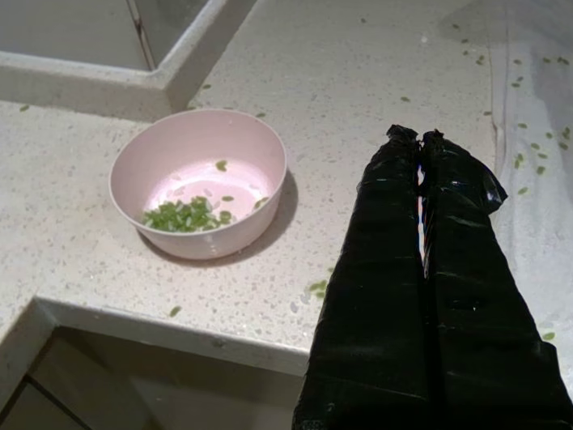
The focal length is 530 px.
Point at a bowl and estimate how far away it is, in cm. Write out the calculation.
Position in the image: (210, 154)
Endpoints: (145, 238), (261, 121)
Size in pixels = sqrt((261 - 145)^2 + (238 - 121)^2) = 165 px
True size: about 11.9 cm
Distance = focal length * true size / size in pixels = 530 * 11.9 / 165 = 38.2 cm
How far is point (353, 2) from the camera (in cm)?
59.8
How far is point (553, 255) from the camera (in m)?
0.368
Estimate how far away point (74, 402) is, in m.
0.431
